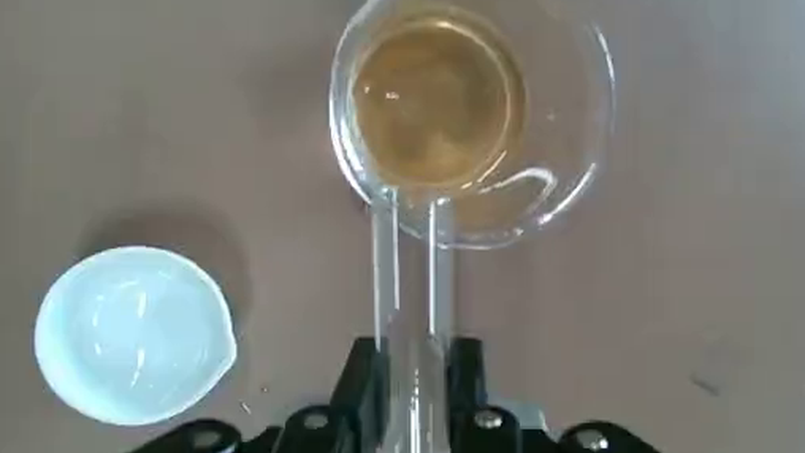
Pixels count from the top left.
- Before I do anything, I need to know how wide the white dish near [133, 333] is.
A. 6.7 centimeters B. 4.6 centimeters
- A. 6.7 centimeters
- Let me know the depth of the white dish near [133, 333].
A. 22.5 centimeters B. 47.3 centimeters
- A. 22.5 centimeters
